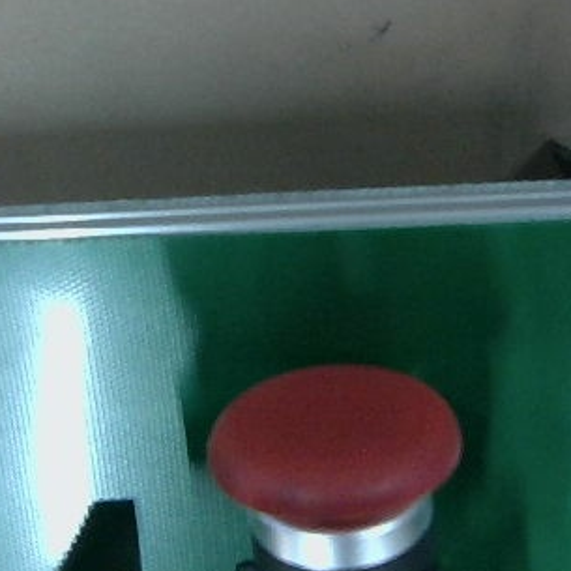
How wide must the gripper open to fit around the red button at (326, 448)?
4.0 cm.

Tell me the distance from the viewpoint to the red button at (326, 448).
13.3 cm.

